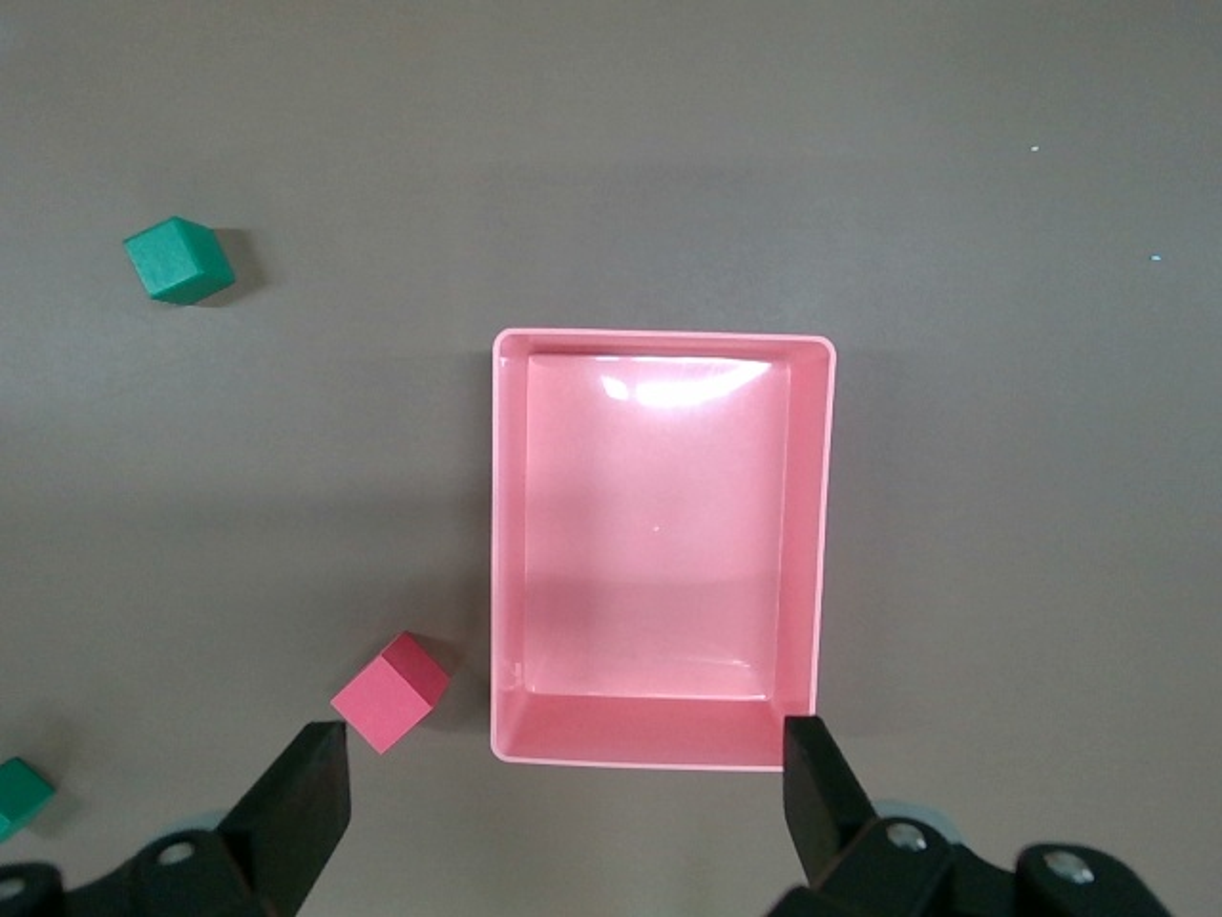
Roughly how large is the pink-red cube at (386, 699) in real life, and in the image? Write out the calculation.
Actual size ≈ 7.9 cm
Edge pixels: (357, 729), (428, 658)
Size in pixels = sqrt((428 - 357)^2 + (729 - 658)^2) = 100 px
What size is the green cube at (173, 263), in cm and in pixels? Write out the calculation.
Actual size ≈ 6.5 cm
Edge pixels: (141, 280), (218, 242)
Size in pixels = sqrt((218 - 141)^2 + (280 - 242)^2) = 86 px
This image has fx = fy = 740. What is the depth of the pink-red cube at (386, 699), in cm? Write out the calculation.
Distance from the camera = focal length * actual size / size in pixels = 740 * 7.9 / 100 = 58.5 cm
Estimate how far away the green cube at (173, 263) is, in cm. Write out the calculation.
Distance from the camera = focal length * actual size / size in pixels = 740 * 6.5 / 86 = 55.9 cm
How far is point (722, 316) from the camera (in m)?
0.609
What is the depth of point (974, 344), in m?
0.606
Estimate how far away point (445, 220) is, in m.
0.606
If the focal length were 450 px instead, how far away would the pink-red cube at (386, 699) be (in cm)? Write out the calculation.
Distance from the camera = focal length * actual size / size in pixels = 450 * 7.9 / 100 = 35.5 cm
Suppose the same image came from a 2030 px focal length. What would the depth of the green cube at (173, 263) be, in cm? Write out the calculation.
Distance from the camera = focal length * actual size / size in pixels = 2030 * 6.5 / 86 = 153.4 cm
